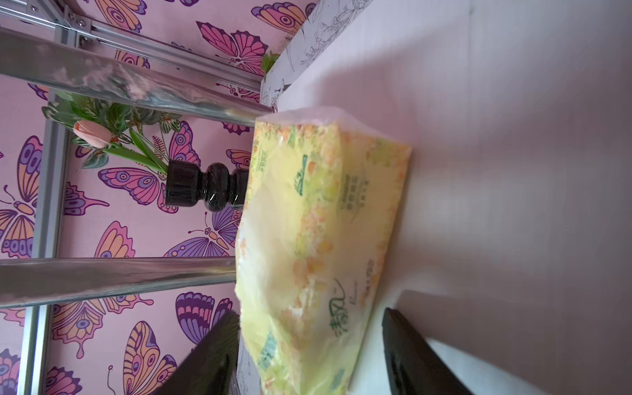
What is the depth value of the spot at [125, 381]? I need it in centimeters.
around 53.0 cm
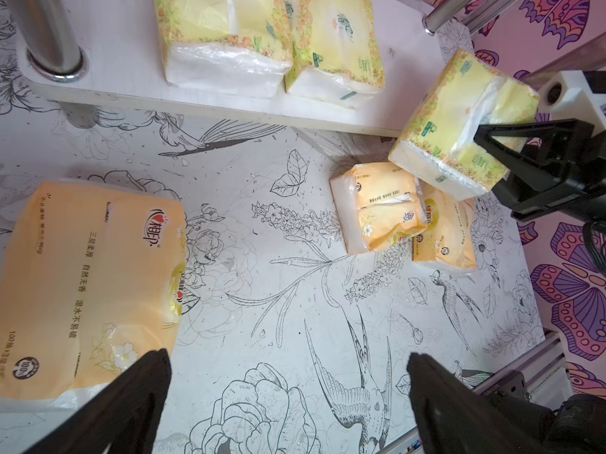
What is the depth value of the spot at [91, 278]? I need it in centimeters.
around 16.2 cm
